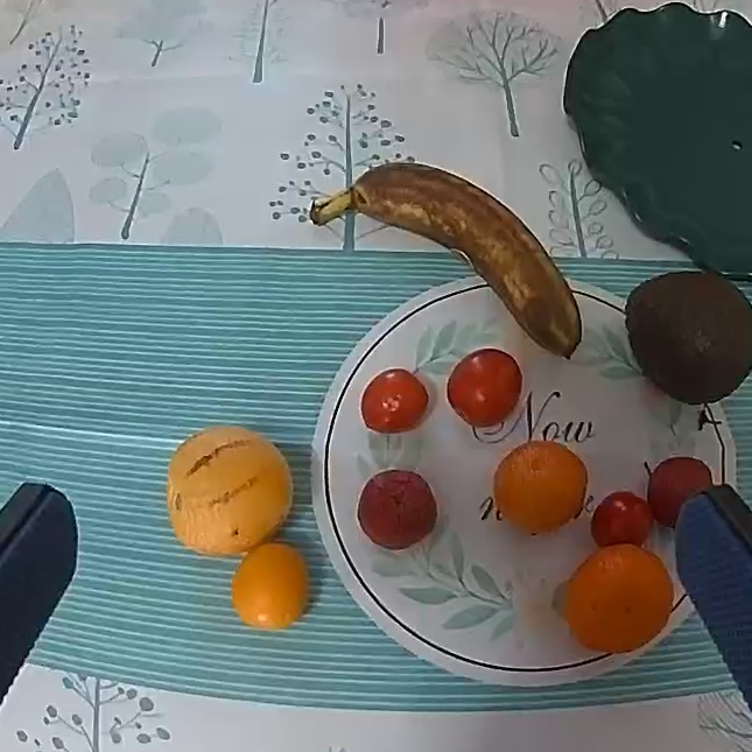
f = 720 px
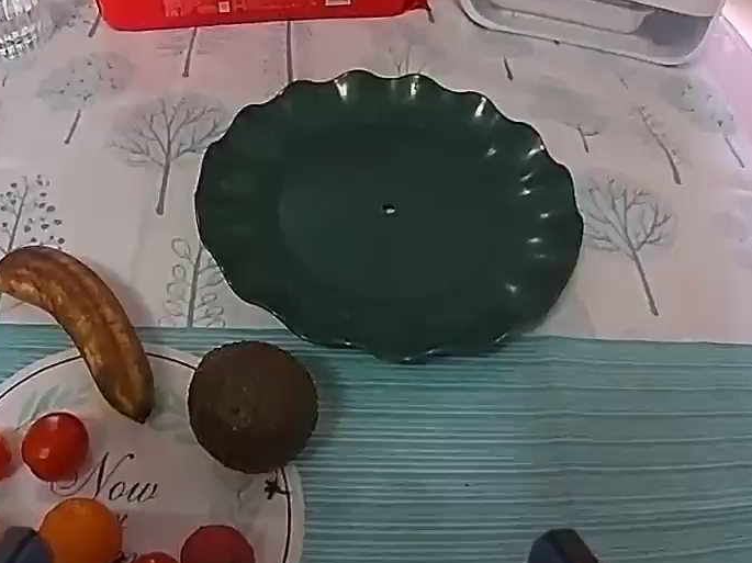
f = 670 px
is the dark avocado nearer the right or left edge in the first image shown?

Right.

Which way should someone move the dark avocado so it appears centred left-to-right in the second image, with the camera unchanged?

Right.

